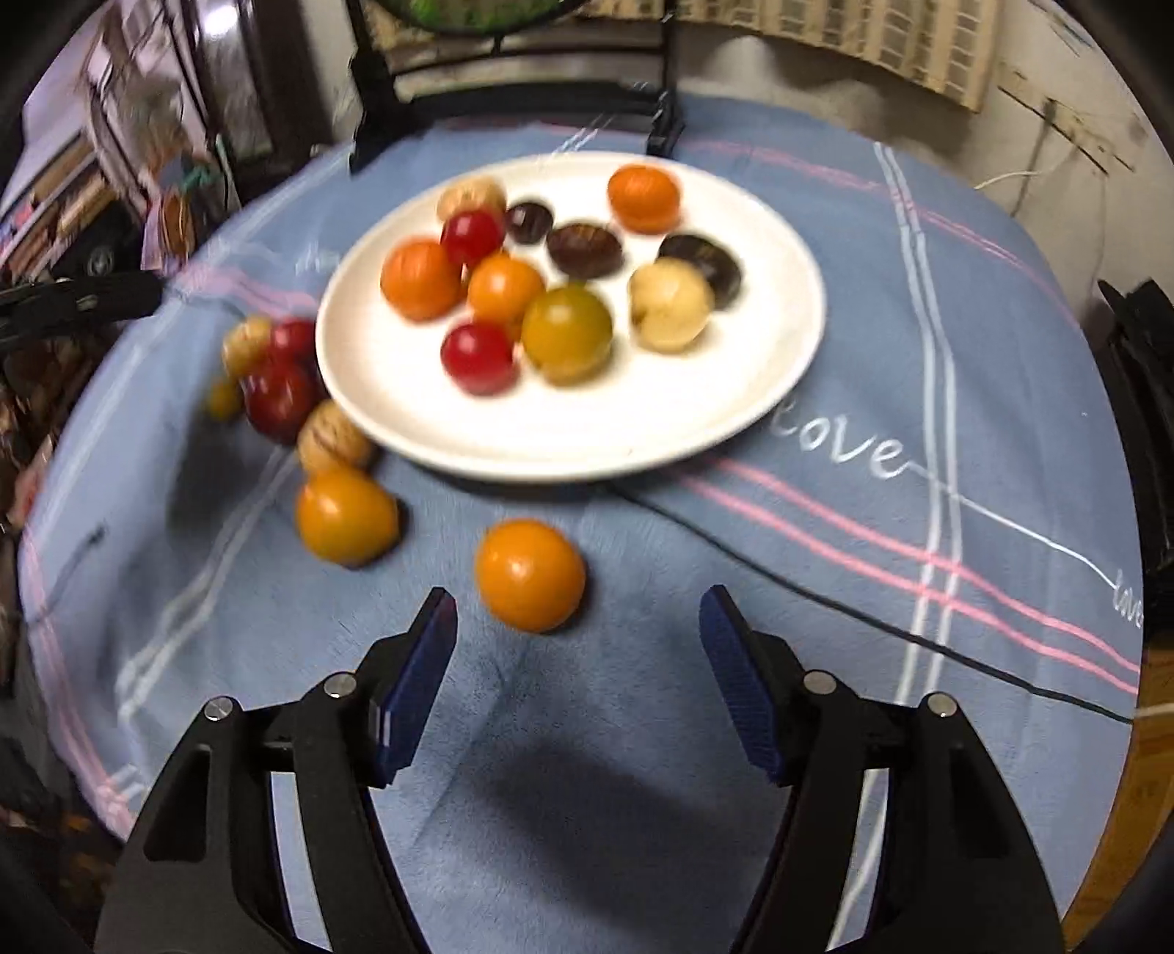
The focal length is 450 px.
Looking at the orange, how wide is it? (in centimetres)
3.7 centimeters
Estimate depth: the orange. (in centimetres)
13.3 centimeters
